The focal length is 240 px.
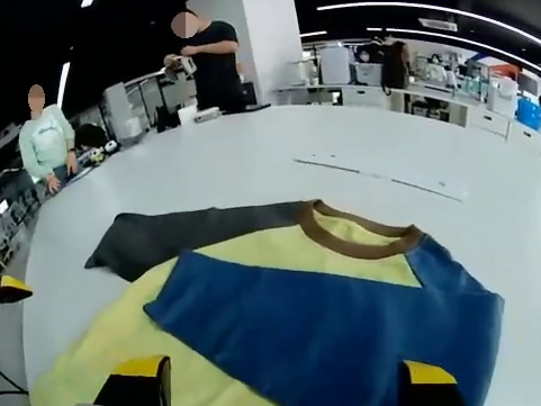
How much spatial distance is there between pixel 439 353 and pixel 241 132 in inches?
29.16

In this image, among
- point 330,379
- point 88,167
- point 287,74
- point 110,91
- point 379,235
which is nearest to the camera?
point 330,379

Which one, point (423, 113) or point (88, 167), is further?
point (423, 113)

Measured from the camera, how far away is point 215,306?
18.1cm

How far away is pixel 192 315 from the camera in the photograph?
177mm

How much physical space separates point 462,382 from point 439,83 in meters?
5.44

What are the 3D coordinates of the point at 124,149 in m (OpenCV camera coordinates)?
(-0.888, -0.373, 1.245)

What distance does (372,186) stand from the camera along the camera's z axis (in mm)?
322

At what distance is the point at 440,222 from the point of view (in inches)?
9.20

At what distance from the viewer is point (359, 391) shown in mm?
103

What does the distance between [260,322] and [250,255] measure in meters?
0.08

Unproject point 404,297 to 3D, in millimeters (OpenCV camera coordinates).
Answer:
(106, 71, 156)

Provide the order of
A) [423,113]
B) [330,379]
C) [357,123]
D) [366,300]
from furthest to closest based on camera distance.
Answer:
1. [423,113]
2. [357,123]
3. [366,300]
4. [330,379]

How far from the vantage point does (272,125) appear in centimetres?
73.5

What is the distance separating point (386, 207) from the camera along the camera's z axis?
0.28m

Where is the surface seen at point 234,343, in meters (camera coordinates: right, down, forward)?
(-0.028, 0.102, 0.151)

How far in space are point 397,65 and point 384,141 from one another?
188.0 centimetres

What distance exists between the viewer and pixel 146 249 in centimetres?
28.5

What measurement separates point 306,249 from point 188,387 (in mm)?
163

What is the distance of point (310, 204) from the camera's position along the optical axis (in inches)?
11.38

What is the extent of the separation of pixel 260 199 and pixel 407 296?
0.768ft

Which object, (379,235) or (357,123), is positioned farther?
(357,123)

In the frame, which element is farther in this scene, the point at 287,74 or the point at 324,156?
the point at 287,74
